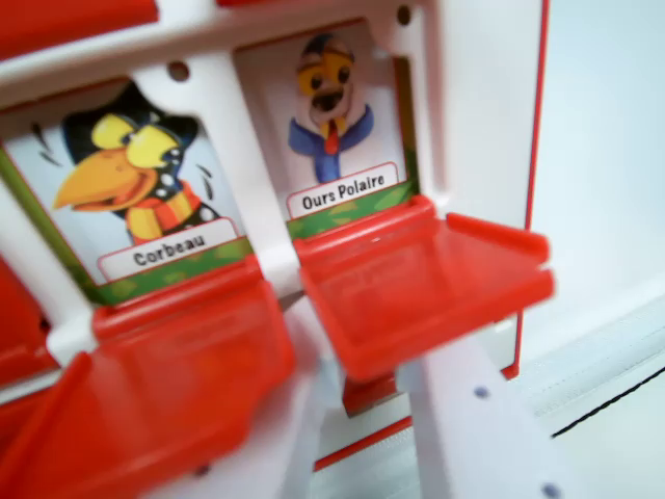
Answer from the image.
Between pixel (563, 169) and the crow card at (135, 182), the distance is 3.9 inches.
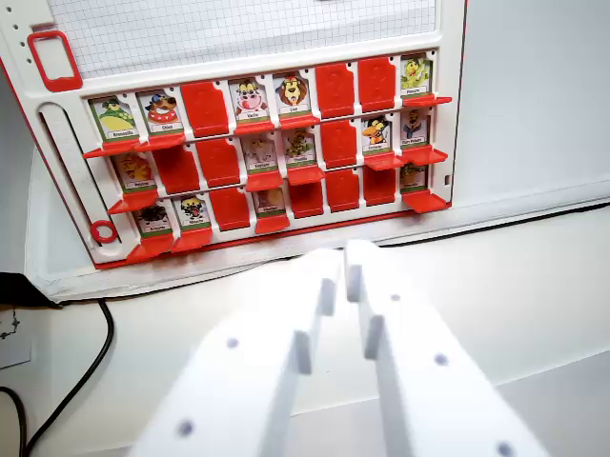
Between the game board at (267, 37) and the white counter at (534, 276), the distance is 11.9 inches.
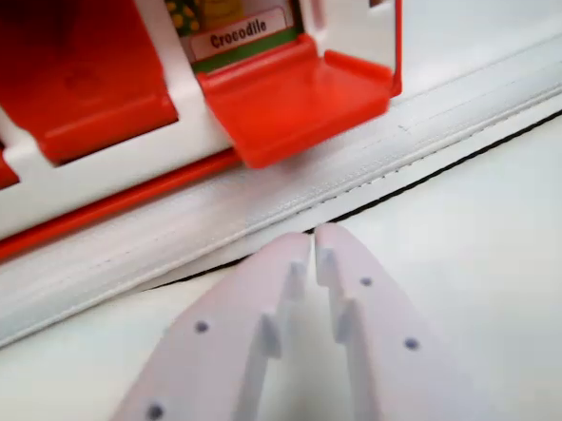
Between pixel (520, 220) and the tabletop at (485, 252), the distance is 0.6 inches.
